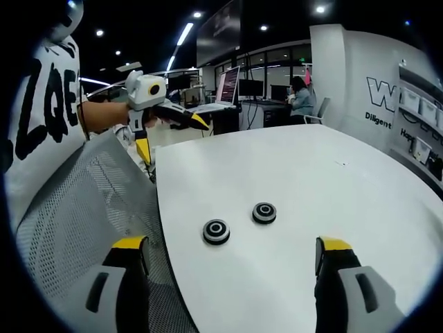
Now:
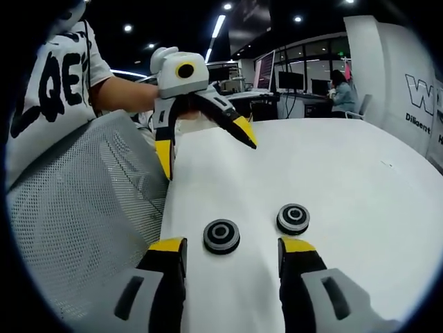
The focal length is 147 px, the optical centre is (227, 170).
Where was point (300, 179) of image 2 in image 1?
[264, 183]
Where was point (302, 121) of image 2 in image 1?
[263, 131]
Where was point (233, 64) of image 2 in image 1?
[194, 72]
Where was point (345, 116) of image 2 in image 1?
[304, 120]
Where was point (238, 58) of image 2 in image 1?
[201, 66]
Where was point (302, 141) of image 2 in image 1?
[264, 150]
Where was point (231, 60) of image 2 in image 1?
[192, 68]
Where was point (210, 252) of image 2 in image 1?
[209, 243]
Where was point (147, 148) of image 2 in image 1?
[133, 165]
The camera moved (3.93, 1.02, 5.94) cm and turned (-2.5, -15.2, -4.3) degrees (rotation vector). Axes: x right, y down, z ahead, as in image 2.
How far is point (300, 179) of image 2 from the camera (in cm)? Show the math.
Match in image 1: (264, 183)
Lens distortion: too large to triangulate
Estimated depth: about 24.8 cm
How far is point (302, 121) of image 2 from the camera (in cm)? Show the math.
Match in image 1: (263, 131)
Lens distortion: too large to triangulate
Estimated depth: about 57.9 cm
